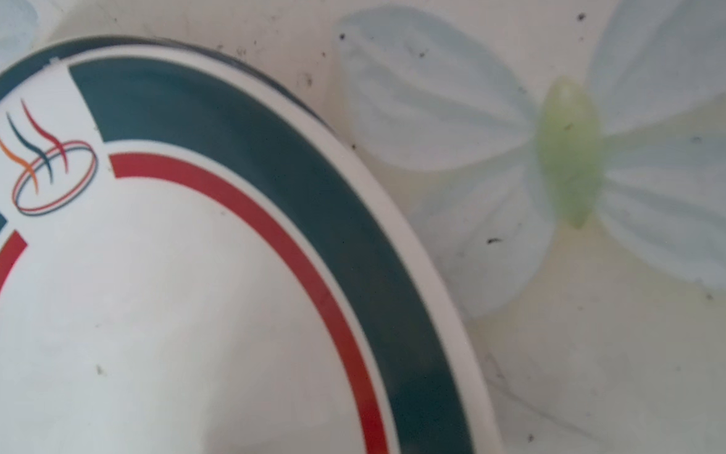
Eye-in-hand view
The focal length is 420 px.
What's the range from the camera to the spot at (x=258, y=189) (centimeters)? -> 9.0 cm.
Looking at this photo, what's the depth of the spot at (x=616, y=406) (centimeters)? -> 10.1 cm.
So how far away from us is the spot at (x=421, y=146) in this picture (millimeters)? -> 115 mm.
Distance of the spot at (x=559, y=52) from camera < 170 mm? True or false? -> True.
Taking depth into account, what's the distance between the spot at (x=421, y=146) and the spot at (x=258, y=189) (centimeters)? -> 4.7 cm.
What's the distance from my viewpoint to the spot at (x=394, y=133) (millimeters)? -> 117 mm.
